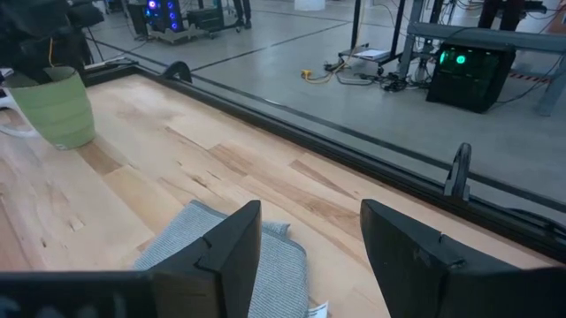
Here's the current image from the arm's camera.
If someone said the black frame rail seen at (529,229) is to the right of the green mug seen at (51,104) in this photo, would they be wrong? Format: JSON
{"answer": "no"}
Tracing a straight line with your finger from the green mug seen at (51,104) toward the black frame rail seen at (529,229), do you move left or right? Format: JSON
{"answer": "right"}
